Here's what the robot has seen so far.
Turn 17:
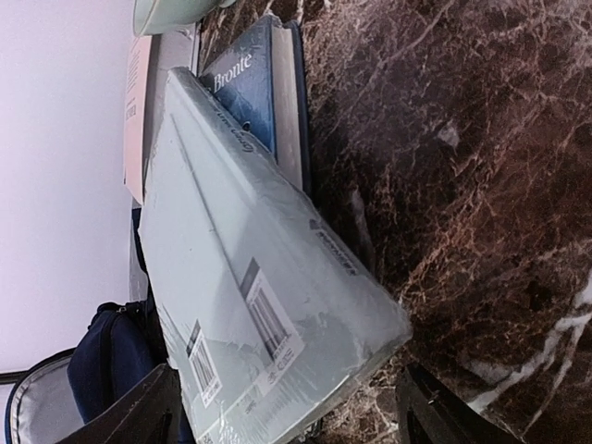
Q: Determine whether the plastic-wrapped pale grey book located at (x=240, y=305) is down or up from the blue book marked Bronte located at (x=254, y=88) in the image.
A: down
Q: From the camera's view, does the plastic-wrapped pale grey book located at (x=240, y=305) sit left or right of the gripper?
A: left
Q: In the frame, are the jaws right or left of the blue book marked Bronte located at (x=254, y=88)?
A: right
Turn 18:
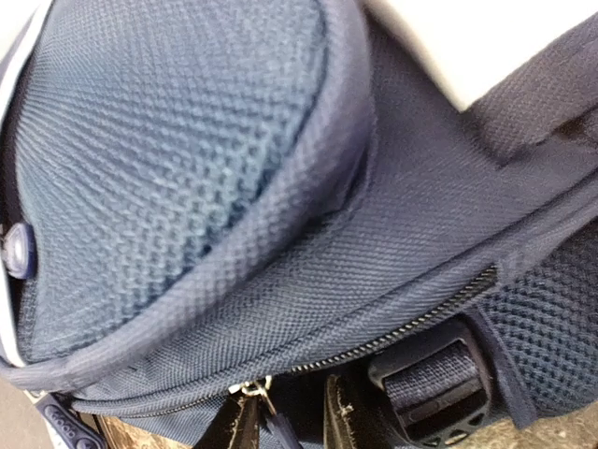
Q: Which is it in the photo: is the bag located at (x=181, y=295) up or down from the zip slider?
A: up
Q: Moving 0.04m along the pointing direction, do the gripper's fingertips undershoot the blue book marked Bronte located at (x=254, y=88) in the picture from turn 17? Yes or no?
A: yes
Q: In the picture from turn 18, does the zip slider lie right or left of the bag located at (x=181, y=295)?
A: left
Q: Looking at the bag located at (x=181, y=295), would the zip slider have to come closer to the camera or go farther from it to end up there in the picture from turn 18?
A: closer
